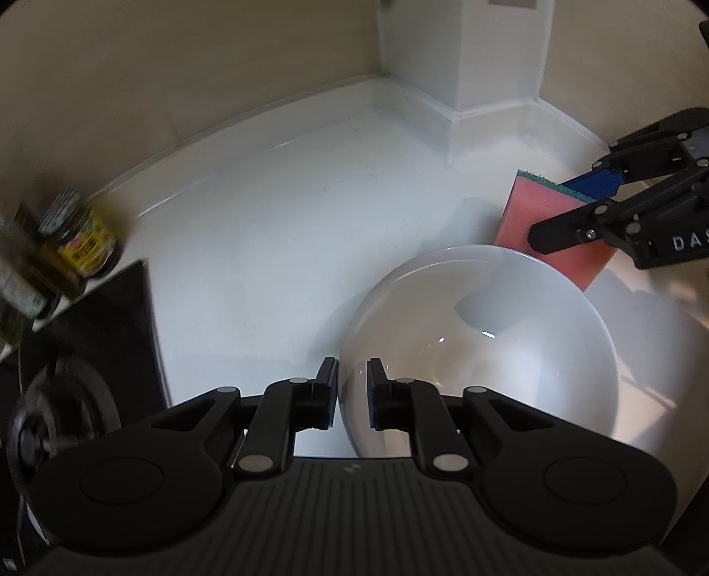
I'd like to know the distance between the bowl located at x=488, y=355 and the spot at x=136, y=210. Reply in plain English.
I'd say 0.439 metres.
Say the depth of the bowl located at x=488, y=355. Reply in plain English.
The bowl located at x=488, y=355 sits about 0.203 metres away.
What's the distance between the white countertop located at x=288, y=231 and the spot at x=385, y=147? Reply in plain English.
They're about 0.164 metres apart.
Estimate depth: the white countertop located at x=288, y=231. Reply in plain English.
About 0.329 metres from the camera.
depth from camera for the spot at x=136, y=210
Reply in plain English.
I'd estimate 0.371 metres.
which of the spot at x=491, y=69 and the spot at x=385, y=147 does the camera see from farther away
Reply in plain English.
The spot at x=385, y=147 is deeper.
Need depth of the spot at x=253, y=545 from the camera. Reply in plain English.
Depth: 0.040 metres.
